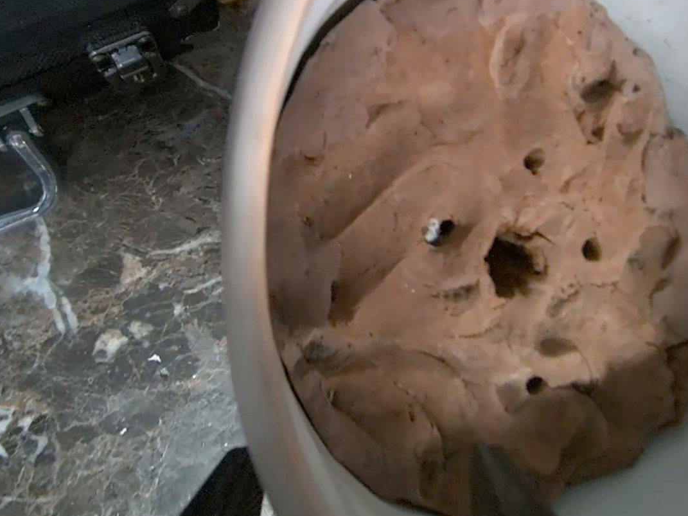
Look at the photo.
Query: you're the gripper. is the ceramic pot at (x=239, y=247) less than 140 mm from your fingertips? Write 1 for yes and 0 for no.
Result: 1
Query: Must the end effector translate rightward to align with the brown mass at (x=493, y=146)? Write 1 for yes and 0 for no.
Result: 1
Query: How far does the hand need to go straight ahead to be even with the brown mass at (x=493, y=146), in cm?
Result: roughly 6.2 cm
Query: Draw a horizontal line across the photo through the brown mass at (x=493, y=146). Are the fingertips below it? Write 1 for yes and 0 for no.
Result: 1
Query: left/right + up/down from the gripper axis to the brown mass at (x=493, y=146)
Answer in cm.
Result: right 3.8 cm, then up 4.8 cm
